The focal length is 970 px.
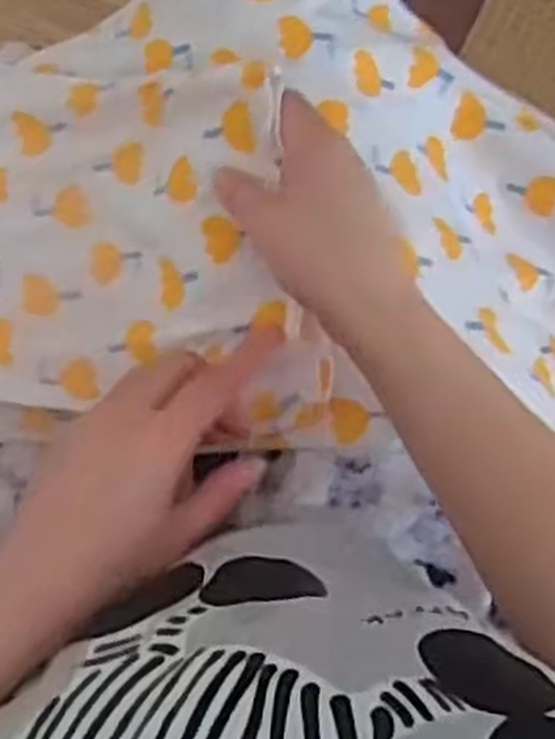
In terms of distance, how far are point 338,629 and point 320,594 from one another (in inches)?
1.24

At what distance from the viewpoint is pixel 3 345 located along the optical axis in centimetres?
50.0

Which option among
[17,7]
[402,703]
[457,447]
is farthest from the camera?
[17,7]

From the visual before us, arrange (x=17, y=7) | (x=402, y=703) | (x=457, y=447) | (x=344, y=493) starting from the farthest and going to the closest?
(x=17, y=7), (x=344, y=493), (x=457, y=447), (x=402, y=703)

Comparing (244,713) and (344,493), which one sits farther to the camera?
(344,493)

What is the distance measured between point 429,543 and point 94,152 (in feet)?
0.90

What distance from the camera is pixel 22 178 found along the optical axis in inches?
20.96

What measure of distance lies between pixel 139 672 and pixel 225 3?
345mm

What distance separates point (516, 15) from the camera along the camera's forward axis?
59.4cm

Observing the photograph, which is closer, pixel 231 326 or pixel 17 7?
pixel 231 326

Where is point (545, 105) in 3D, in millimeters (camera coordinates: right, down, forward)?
(169, -167, 609)

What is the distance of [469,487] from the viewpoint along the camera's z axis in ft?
1.29

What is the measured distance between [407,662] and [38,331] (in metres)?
0.28

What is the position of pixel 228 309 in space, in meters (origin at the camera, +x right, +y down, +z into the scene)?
(-0.024, -0.030, 0.479)

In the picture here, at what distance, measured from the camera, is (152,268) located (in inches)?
19.95

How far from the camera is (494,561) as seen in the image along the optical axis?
393 millimetres

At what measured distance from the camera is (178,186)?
1.607 feet

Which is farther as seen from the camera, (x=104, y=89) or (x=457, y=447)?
(x=104, y=89)

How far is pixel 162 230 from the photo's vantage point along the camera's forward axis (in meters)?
0.49

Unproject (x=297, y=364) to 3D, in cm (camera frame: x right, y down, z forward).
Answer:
(1.0, -0.3, 47.5)

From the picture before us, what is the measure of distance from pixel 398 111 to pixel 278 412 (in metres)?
0.17

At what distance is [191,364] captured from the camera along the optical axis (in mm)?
450

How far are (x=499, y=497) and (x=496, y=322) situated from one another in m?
0.15
